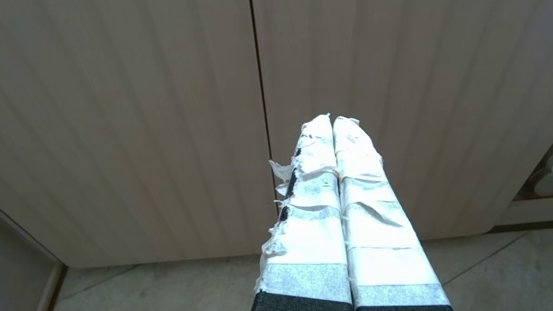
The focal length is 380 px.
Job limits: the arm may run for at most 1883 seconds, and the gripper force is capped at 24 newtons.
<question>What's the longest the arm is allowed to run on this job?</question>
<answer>1883 seconds</answer>
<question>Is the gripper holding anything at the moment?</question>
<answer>No, its two wrapped fingers don't appear to be holding anything.</answer>
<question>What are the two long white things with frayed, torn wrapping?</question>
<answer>The gripper's fingers</answer>
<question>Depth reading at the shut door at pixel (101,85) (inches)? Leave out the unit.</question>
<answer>16.3</answer>
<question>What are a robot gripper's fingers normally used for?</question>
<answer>Grasping and holding objects</answer>
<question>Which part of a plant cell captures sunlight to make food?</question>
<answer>The chloroplast</answer>
